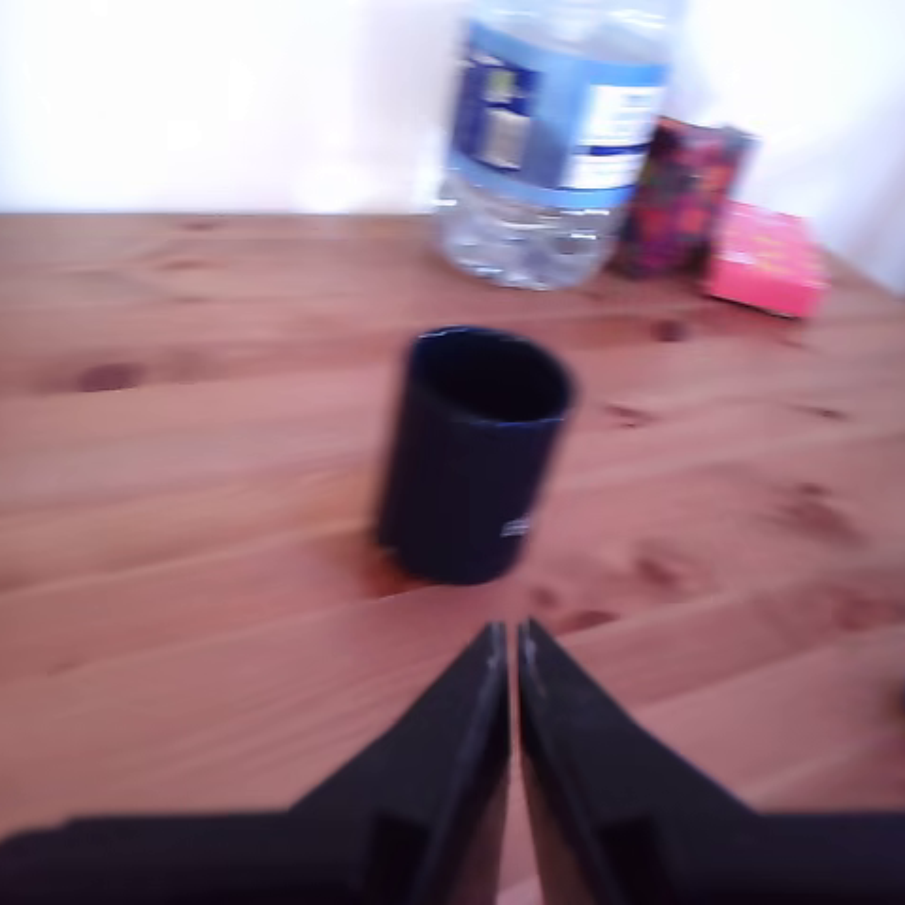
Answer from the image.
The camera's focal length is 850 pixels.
Question: Planning a pinch grasp on the black coffee cup: how wide is it?
Options: 4.0 cm | 6.9 cm | 12.1 cm
Answer: 6.9 cm

Question: Determine the length of the black coffee cup.
Options: 12.4 cm | 21.4 cm
Answer: 12.4 cm

Question: Quick one: depth of the black coffee cup?
Options: 43.0 cm | 89.7 cm | 187.3 cm
Answer: 43.0 cm

